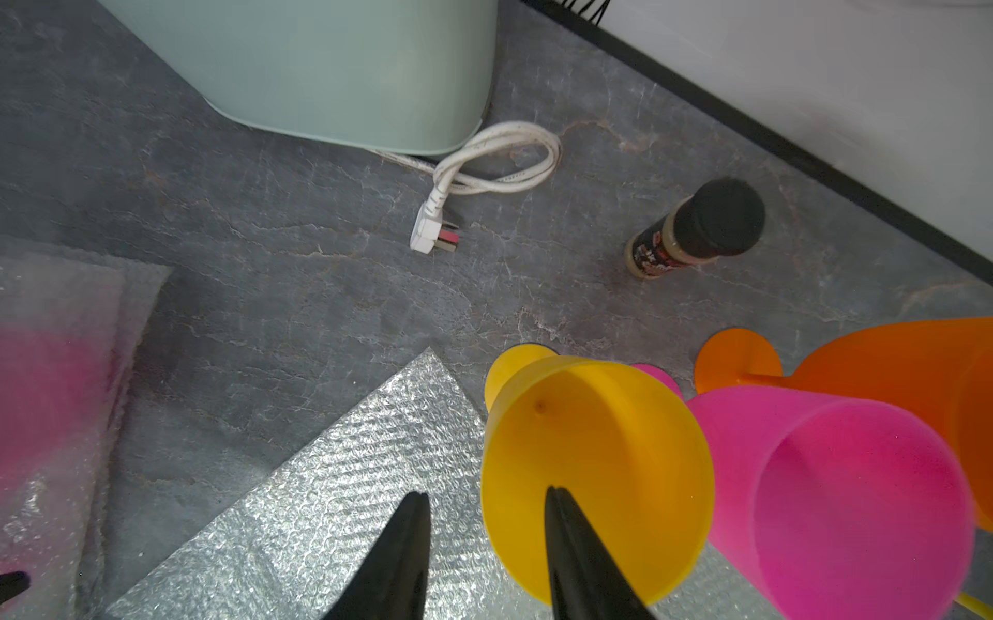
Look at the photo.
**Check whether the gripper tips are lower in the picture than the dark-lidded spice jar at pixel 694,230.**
Yes.

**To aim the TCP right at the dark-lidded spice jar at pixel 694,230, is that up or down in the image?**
Up.

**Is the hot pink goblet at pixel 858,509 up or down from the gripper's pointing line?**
Down.

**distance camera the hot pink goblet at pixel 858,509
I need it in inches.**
6.1 in.

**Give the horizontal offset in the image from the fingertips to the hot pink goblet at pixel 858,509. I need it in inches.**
Right 6.5 in.

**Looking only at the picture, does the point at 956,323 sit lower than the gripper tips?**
No.

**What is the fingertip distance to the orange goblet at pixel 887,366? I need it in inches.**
8.1 in.

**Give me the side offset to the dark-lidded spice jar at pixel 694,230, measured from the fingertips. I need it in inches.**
Right 4.5 in.

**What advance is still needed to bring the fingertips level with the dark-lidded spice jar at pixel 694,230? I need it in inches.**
5.2 in.

